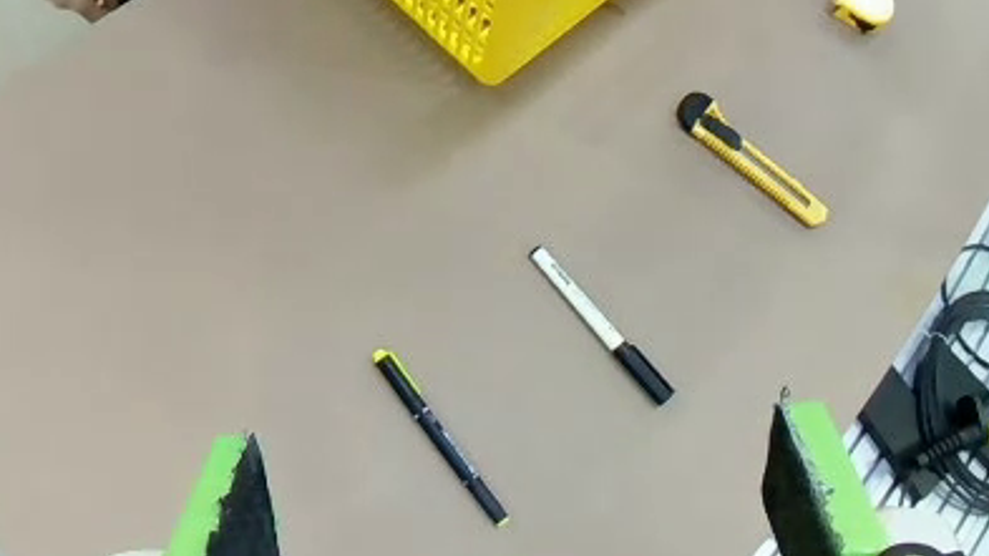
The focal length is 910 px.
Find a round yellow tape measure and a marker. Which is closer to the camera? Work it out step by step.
Round yellow tape measure: at (864, 1), depth ≈ 76.5 cm
Marker: at (617, 345), depth ≈ 59.4 cm
Depths: 59.4 < 76.5
Answer: marker
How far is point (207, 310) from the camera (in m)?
0.564
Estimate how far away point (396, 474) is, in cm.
53.9
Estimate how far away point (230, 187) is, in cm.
60.6
